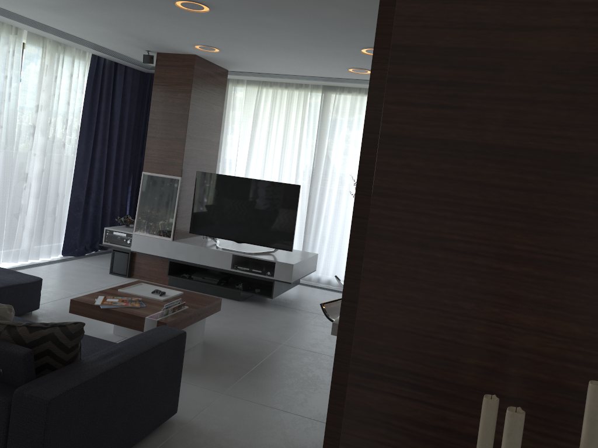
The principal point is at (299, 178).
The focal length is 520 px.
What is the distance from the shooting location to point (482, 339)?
67 cm

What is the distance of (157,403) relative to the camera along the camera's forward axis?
2.67 metres

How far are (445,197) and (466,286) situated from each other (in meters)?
0.12

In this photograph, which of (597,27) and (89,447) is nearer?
(597,27)

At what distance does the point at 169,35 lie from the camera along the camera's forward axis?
4832 millimetres

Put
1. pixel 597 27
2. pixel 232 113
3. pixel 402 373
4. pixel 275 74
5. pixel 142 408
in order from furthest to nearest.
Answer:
1. pixel 232 113
2. pixel 275 74
3. pixel 142 408
4. pixel 402 373
5. pixel 597 27

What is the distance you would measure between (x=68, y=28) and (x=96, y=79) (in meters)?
1.54

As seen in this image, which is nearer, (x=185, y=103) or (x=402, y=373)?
(x=402, y=373)

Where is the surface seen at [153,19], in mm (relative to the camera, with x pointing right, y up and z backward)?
(-1213, 1326, -4312)

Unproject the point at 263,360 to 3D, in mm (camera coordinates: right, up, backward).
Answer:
(-270, -1375, -3876)

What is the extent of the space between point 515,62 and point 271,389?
10.4 feet

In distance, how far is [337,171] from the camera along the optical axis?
6.64 meters

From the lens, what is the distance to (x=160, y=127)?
5739mm

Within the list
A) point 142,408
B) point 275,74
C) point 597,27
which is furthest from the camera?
point 275,74

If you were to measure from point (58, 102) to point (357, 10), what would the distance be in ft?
13.6

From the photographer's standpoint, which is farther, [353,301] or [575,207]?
[353,301]

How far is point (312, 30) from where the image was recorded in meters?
4.04

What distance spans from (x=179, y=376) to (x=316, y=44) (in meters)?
2.89

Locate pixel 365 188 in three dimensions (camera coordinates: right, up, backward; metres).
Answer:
(0.31, -0.05, -2.43)

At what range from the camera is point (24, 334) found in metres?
2.18

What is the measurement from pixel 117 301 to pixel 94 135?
359cm

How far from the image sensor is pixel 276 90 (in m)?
6.89

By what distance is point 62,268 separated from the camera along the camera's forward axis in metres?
5.87
